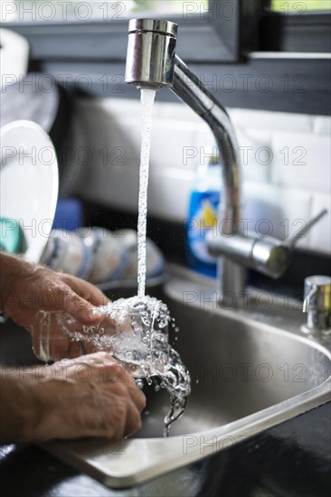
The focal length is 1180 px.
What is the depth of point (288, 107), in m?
1.85
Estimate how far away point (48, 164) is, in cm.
188.3
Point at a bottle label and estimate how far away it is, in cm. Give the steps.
Position in the image: (202, 224)
Edges: (199, 261), (204, 192)
Size in pixels = sqrt((204 - 199)**2 + (261 - 192)**2) = 69 px
Physical size ~ 11.7 cm
Depth = focal length * physical size / size in pixels = 1180 * 11.7 / 69 = 200.1 cm
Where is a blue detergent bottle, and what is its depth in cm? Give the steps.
Position in the image: (203, 215)
Edges: (198, 271), (213, 149)
Size in pixels = sqrt((213 - 198)**2 + (271 - 149)**2) = 123 px
Physical size ~ 20.6 cm
Depth = focal length * physical size / size in pixels = 1180 * 20.6 / 123 = 197.6 cm
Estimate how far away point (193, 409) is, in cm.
178.2
